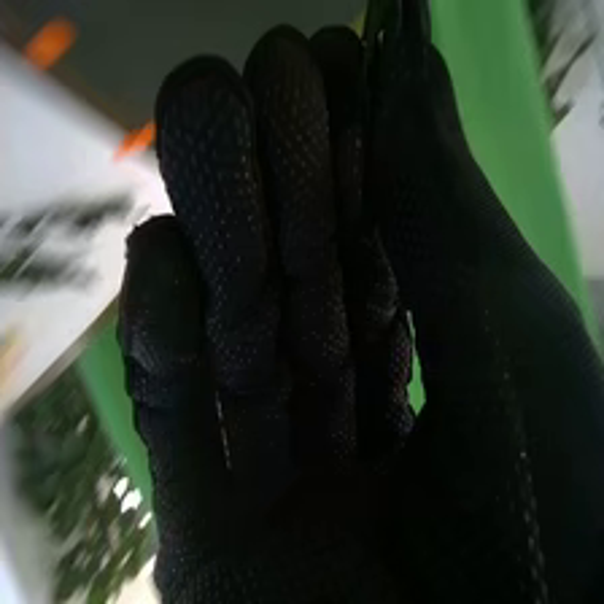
<question>If you measured from the camera, would the point at (548, 157) or the point at (28, 217) be closer?</question>
<answer>point at (28, 217)</answer>
<question>How long would a straight line from the point at (516, 176) to the point at (211, 28) be? Answer in m. Leave out the unit.</question>
<answer>1.43</answer>
<question>hey which is further back, the point at (554, 98) or the point at (111, 343)</question>
<answer>point at (554, 98)</answer>
<question>How far away does the point at (211, 28) sit from the point where this was shot? Answer in m. Leave out the unit.</question>
<answer>0.21</answer>
<question>how far away is the point at (516, 176) from the camera in this shot
Answer in m. Leave out the unit.</question>
<answer>1.26</answer>
<question>the depth at the point at (93, 362)? Answer in m. Leave out the unit.</question>
<answer>1.30</answer>
